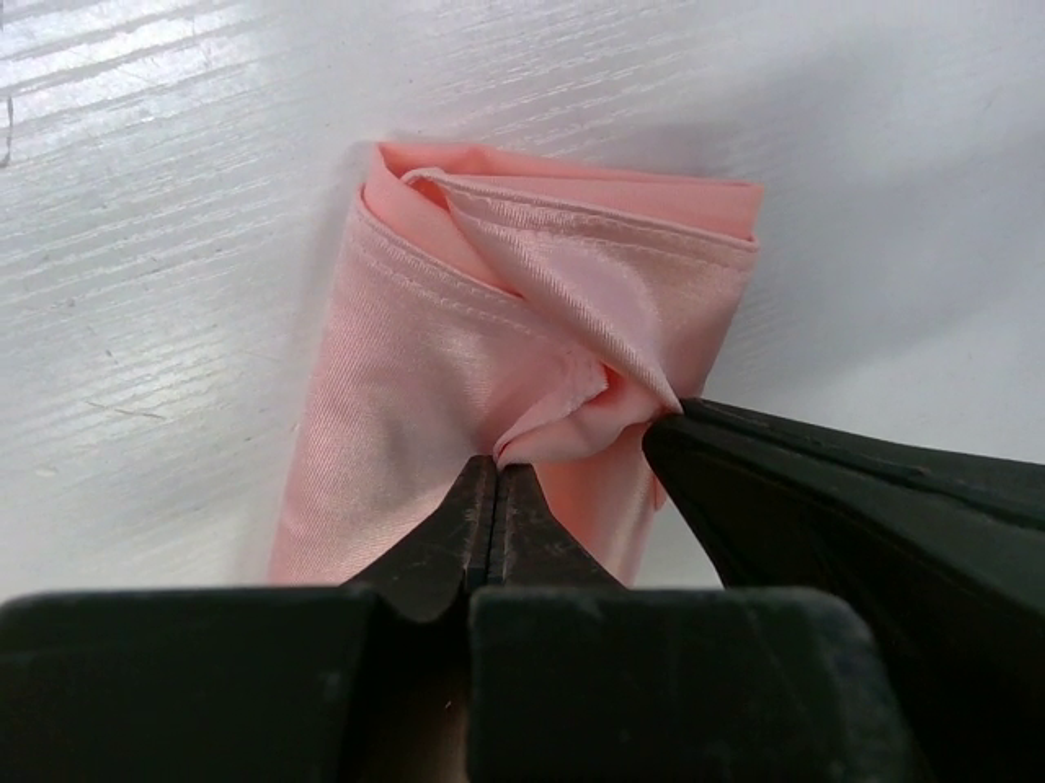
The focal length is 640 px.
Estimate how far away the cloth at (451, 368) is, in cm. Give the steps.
Real size: about 7.2 cm
Edges: (324, 339), (657, 415)
Apparent size = sqrt((657 - 324)^2 + (415 - 339)^2) = 342 px
Depth = focal length * real size / apparent size = 640 * 7.2 / 342 = 13.5 cm
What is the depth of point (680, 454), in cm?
12.4
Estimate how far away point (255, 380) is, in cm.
13.8
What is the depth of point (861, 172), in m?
0.151
